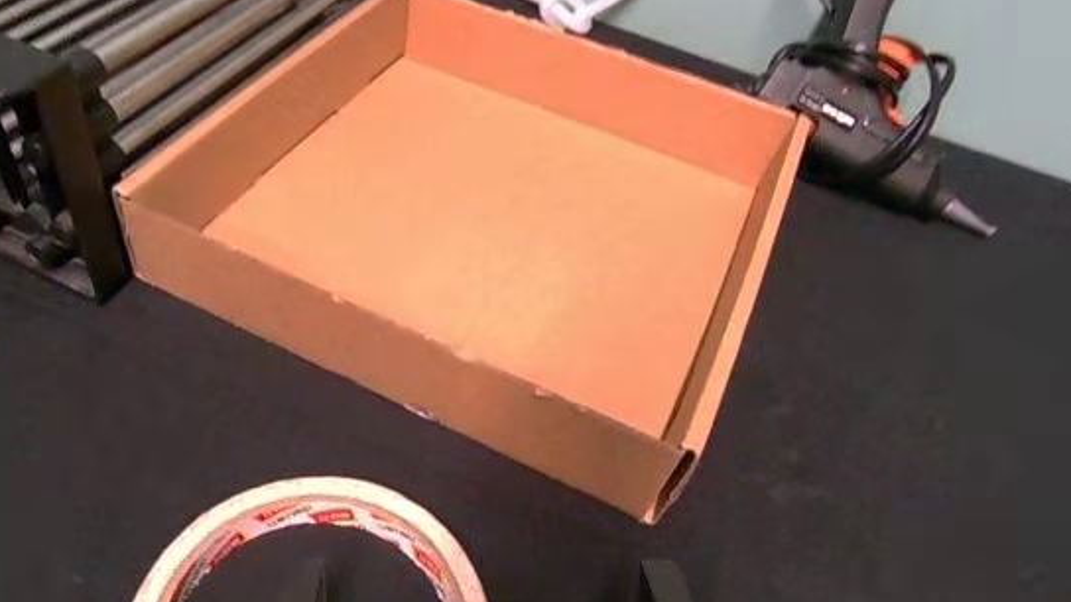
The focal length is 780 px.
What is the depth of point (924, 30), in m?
0.376
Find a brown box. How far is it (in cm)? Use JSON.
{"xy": [501, 221], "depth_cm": 31.9}
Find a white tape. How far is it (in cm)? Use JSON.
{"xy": [343, 502], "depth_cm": 22.1}
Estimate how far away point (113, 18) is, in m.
0.377
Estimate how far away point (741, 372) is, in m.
0.280
